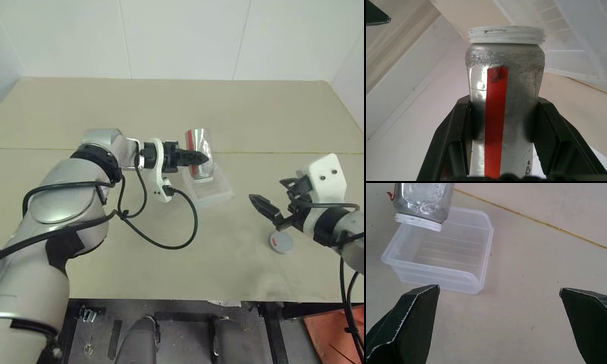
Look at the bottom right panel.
- 3D dist the spot at (408, 183) to the jar @ (427, 189): 1.5 cm
- range to the jar @ (427, 189): 15.5 cm
- the spot at (529, 325) to the spot at (495, 204) straight line: 22.0 cm
